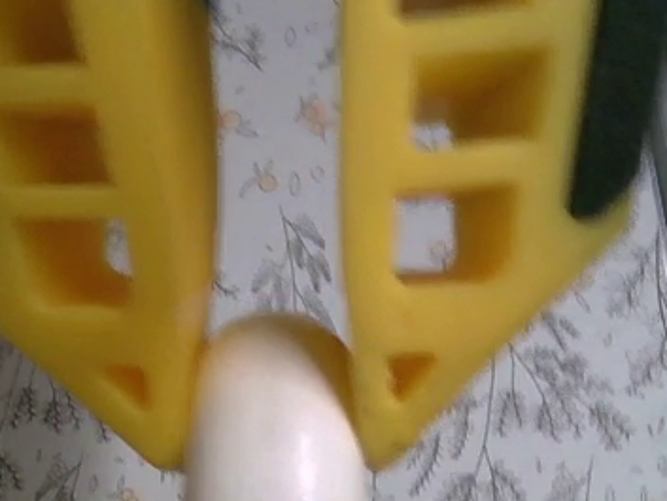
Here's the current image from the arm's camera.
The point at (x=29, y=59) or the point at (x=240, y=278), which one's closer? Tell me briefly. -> Looks like the point at (x=29, y=59).
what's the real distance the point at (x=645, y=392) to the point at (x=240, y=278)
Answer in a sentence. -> That's roughly 16.8 cm.
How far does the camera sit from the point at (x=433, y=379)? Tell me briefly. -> Approximately 7.5 cm.
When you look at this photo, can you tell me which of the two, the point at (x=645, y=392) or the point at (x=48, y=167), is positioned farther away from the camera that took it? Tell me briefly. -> the point at (x=645, y=392)
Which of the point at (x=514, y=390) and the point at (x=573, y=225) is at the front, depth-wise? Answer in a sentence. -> The point at (x=573, y=225) is closer.
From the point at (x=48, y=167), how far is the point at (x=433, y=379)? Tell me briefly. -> Roughly 4.4 cm.
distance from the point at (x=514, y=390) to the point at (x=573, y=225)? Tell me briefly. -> roughly 24.3 cm
